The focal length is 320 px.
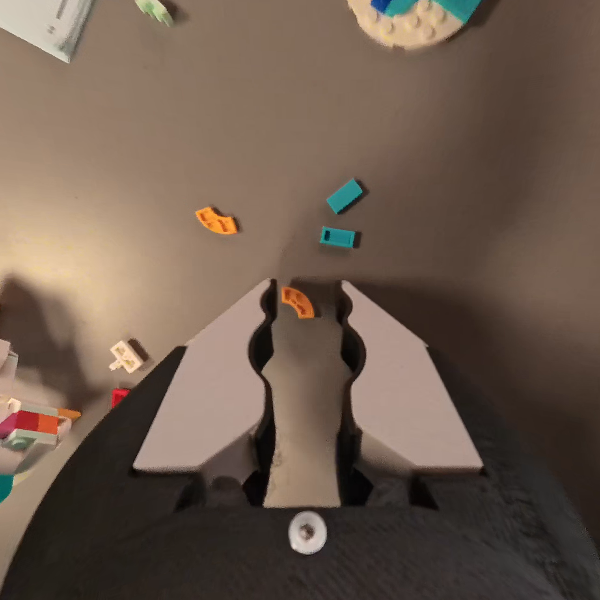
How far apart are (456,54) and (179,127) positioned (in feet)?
0.441

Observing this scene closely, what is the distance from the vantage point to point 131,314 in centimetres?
16.9

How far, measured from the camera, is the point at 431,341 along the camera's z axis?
158 mm

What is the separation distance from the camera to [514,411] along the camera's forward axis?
155 mm

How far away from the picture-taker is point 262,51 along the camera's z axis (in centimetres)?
15.7

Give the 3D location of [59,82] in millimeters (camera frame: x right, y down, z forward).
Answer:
(-117, -105, 165)

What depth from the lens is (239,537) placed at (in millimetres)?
48

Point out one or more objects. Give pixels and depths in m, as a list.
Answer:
- round tan plate (390,23): 0.149 m

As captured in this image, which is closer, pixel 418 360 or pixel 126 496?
pixel 126 496

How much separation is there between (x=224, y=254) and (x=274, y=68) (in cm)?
9.1

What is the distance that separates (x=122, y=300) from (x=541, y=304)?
0.212 m

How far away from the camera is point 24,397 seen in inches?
6.91

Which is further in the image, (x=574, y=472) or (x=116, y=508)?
(x=574, y=472)

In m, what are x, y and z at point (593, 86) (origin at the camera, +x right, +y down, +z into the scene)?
(0.134, -0.096, 0.145)

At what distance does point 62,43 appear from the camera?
0.162 m

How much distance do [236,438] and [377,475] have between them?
3.4 cm

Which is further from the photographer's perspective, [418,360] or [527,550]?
[418,360]

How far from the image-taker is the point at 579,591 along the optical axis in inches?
1.71
